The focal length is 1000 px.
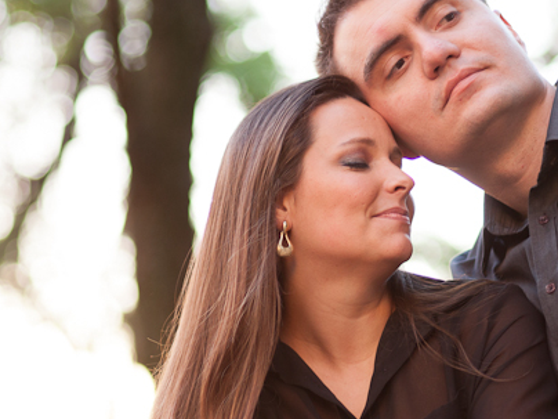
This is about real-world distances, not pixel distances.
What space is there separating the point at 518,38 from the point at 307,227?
0.97m

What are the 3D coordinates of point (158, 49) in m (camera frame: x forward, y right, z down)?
(6.96, -0.82, -1.09)

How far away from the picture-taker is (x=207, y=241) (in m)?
3.12

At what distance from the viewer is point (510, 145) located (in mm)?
3013

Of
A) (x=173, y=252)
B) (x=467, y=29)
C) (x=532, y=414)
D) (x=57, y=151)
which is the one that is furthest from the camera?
(x=57, y=151)

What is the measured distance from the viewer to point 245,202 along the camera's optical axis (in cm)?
305

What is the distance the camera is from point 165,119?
6.88 meters

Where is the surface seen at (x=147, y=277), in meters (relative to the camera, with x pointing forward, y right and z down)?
(6.58, -0.86, 0.45)

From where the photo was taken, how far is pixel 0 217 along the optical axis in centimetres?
1335

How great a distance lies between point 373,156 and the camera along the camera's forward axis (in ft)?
10.0

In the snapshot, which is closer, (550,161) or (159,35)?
(550,161)

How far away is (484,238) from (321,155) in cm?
69

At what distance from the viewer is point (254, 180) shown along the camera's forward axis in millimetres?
3050

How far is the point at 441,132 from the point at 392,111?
0.62ft

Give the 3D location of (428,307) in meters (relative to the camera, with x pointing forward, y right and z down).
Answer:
(2.92, 0.44, 0.29)

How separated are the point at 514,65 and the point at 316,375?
1088 millimetres

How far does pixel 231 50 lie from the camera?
12354 mm

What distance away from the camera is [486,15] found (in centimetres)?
311

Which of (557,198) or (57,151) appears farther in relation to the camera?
(57,151)

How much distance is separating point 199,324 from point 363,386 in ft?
1.68

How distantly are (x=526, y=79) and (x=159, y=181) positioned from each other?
411 centimetres

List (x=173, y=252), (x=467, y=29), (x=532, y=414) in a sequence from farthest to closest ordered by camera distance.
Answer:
1. (x=173, y=252)
2. (x=467, y=29)
3. (x=532, y=414)
